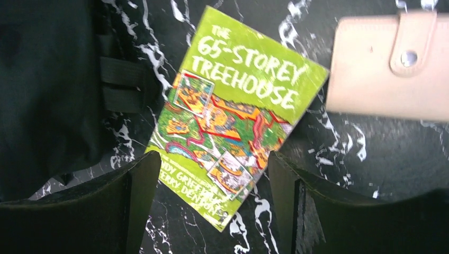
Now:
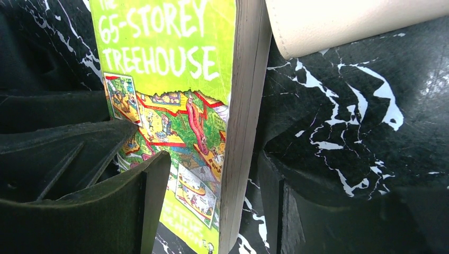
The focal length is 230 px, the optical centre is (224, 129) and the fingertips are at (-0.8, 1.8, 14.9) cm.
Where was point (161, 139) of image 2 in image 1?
[217, 131]
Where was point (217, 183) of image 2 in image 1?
[259, 169]
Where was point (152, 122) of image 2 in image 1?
[215, 117]
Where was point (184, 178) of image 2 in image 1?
[225, 161]
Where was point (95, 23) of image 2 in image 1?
[197, 37]
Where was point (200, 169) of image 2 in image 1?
[246, 157]
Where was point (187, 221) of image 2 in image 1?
[208, 194]
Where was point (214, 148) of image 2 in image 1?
[267, 146]
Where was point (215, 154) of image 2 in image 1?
[267, 150]
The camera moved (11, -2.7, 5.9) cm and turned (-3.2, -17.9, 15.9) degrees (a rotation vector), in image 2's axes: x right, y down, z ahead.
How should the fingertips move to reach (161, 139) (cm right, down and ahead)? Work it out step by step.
Same point in image 1: (217, 131)
Lens distortion: small
With the camera's turn undone = (217, 131) rotated by (3.2, 17.9, -15.9) degrees = (289, 110)
Parallax in x = 289 - 161 = 128 px
Pixels from centre = 289 - 224 = 65 px
Depth = (focal length × move right - pixels from centre × move ahead) / parallax = (230 × 11 - 65 × 5.9) / 128 = (2530 - 383.5) / 128 = 2146.5 / 128 = 16.8 cm
Right of the camera = (x - centre x) × depth / focal length = (161 - 224) × 16.8 / 230 = -4.6 cm
Down from the camera = (y - centre y) × depth / focal length = (139 - 129) × 16.8 / 230 = 0.7 cm
Offset = (right, down, depth) - fingertips = (-4.6, 0.7, 16.8) - (-0.8, 1.8, 14.9) = (-3.8, -1.1, 1.9) cm
Between the fingers? no
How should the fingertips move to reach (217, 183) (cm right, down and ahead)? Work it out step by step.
Same point in image 1: (259, 169)
Lens distortion: small
With the camera's turn undone = (259, 169) rotated by (3.2, 17.9, -15.9) degrees = (347, 137)
Parallax in x = 347 - 217 = 130 px
Pixels from centre = 347 - 224 = 123 px
Depth = (focal length × move right - pixels from centre × move ahead) / parallax = (230 × 11 - 123 × 5.9) / 130 = (2530 - 725.7) / 130 = 1804.3 / 130 = 13.9 cm
Right of the camera = (x - centre x) × depth / focal length = (217 - 224) × 13.9 / 230 = -0.4 cm
Down from the camera = (y - centre y) × depth / focal length = (183 - 129) × 13.9 / 230 = 3.3 cm
Offset = (right, down, depth) - fingertips = (-0.4, 3.3, 13.9) - (-0.8, 1.8, 14.9) = (0.4, 1.5, -1.0) cm
Between the fingers? yes
